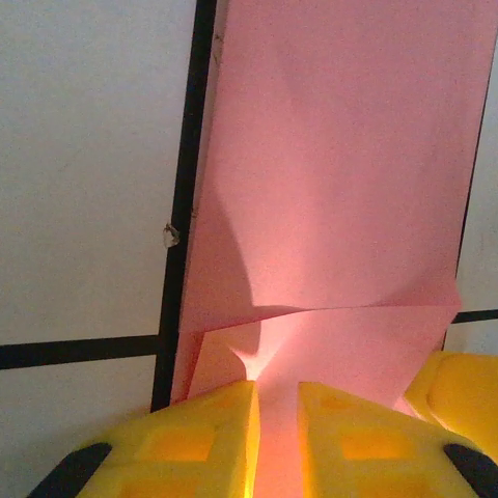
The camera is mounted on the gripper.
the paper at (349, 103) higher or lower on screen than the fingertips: higher
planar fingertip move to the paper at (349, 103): 1.8 centimeters right; 6.1 centimeters up
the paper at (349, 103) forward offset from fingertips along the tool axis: 3.4 centimeters
